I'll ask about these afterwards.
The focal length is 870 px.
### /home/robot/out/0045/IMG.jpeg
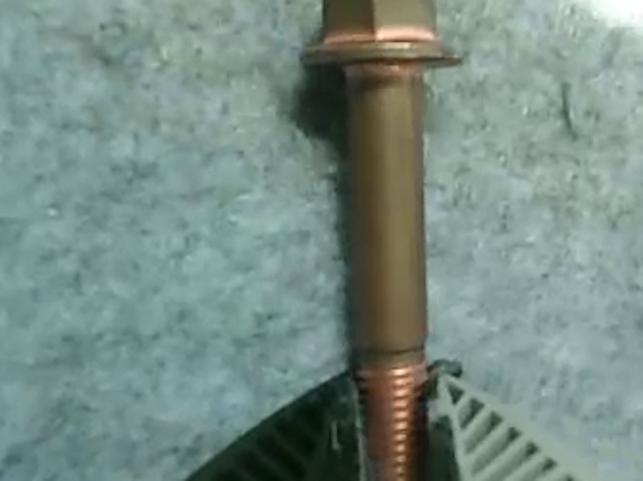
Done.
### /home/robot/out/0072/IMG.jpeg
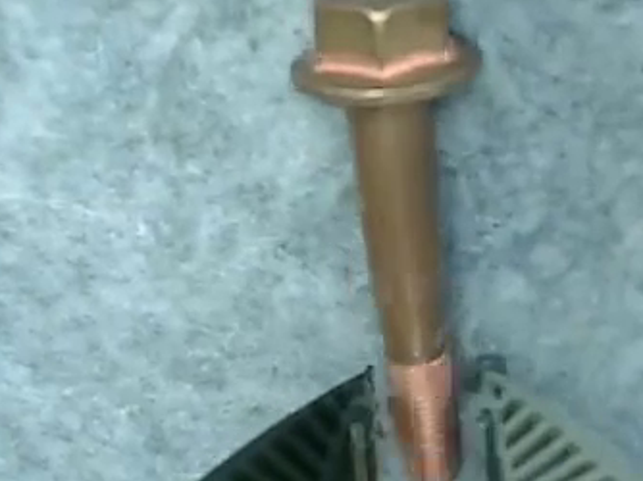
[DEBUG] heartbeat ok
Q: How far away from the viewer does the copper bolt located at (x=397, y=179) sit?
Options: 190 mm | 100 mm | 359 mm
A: 100 mm
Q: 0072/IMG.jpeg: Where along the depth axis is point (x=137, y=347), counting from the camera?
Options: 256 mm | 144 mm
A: 144 mm
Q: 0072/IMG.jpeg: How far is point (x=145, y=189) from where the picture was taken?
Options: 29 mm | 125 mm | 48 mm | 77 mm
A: 125 mm
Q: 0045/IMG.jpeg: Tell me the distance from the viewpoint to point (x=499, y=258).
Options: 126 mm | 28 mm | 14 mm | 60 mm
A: 126 mm
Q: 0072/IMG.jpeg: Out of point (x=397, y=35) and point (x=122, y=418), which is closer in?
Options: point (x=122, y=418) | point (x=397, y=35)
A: point (x=397, y=35)
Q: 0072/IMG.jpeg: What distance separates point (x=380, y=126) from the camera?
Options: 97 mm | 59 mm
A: 97 mm
